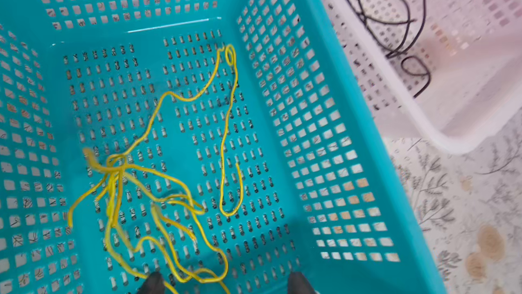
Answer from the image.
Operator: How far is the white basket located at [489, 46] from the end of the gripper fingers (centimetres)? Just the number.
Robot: 43.3
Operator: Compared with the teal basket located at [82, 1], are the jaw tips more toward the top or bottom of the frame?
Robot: bottom
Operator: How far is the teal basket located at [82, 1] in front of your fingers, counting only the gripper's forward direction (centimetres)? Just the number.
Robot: 20.8
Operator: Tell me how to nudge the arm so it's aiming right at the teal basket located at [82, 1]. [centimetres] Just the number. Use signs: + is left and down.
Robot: [12.7, -7.3]
